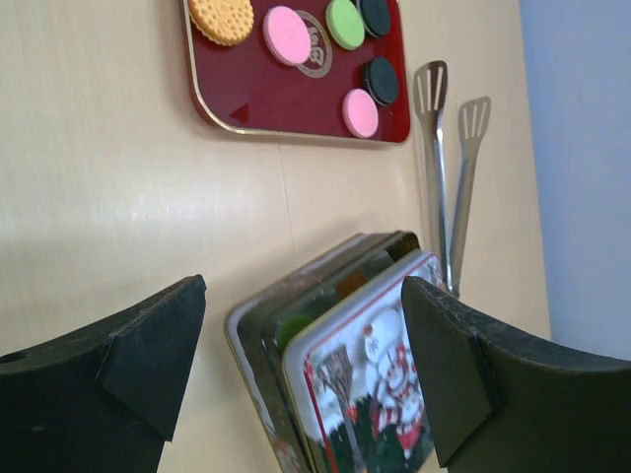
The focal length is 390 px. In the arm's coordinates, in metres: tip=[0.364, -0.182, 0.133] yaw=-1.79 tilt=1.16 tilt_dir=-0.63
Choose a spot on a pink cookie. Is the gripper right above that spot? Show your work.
Pink cookie: pixel (288, 38)
Going straight down, the gripper lands at: (176, 285)
Offset right in the image ≈ 0.075 m
Offset up in the image ≈ 0.192 m
Image right, in the arm's axes = (cos(yaw), sin(yaw)) = (cos(-1.79), sin(-1.79)) = (-0.217, -0.976)
Image up, in the arm's axes = (-sin(yaw), cos(yaw)) = (0.976, -0.217)
Move = offset right × image right + offset up × image up = 0.075 × (-0.217, -0.976) + 0.192 × (0.976, -0.217) = (0.171, -0.115) m
New position = tip + move = (0.364, -0.182) + (0.171, -0.115) = (0.535, -0.297) m
Length of the move = √(0.171² + (-0.115)²) = 0.206 m
Lined up (within 0.02 m)? 0.206 ≥ 0.02, so no
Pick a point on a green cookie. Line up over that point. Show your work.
Green cookie: pixel (345, 22)
Going straight down, the gripper lands at: (176, 285)
Offset right in the image ≈ 0.137 m
Offset up in the image ≈ 0.234 m
Image right, in the arm's axes = (cos(yaw), sin(yaw)) = (cos(-1.79), sin(-1.79)) = (-0.217, -0.976)
Image up, in the arm's axes = (-sin(yaw), cos(yaw)) = (0.976, -0.217)
Move = offset right × image right + offset up × image up = 0.137 × (-0.217, -0.976) + 0.234 × (0.976, -0.217) = (0.199, -0.184) m
New position = tip + move = (0.364, -0.182) + (0.199, -0.184) = (0.563, -0.366) m
Length of the move = √(0.199² + (-0.184)²) = 0.271 m
Lined up already (within 0.02 m)? 0.271 ≥ 0.02, so no
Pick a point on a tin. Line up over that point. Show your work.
Tin: pixel (349, 370)
Going straight down, the gripper lands at: (176, 285)
Offset right in the image ≈ 0.090 m
Offset up in the image ≈ -0.055 m
Image right, in the arm's axes = (cos(yaw), sin(yaw)) = (cos(-1.79), sin(-1.79)) = (-0.217, -0.976)
Image up, in the arm's axes = (-sin(yaw), cos(yaw)) = (0.976, -0.217)
Move = offset right × image right + offset up × image up = 0.090 × (-0.217, -0.976) + (-0.055) × (0.976, -0.217) = (-0.073, -0.076) m
New position = tip + move = (0.364, -0.182) + (-0.073, -0.076) = (0.291, -0.258) m
Length of the move = √((-0.073)² + (-0.076)²) = 0.105 m
Lined up already (within 0.02 m)? 0.105 ≥ 0.02, so no
